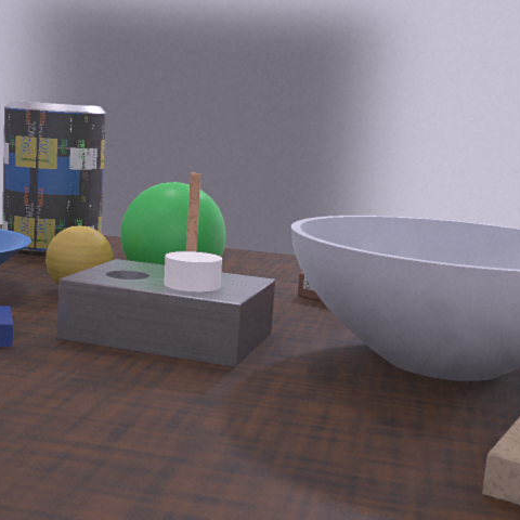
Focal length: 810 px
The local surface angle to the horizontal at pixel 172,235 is 81°.
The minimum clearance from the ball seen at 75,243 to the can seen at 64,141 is 89 mm.
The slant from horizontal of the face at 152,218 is 65°.
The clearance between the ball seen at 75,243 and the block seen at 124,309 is 29 mm.
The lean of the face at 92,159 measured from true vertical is 0°.
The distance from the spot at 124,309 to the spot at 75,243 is 104 mm.
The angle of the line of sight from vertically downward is 80°.
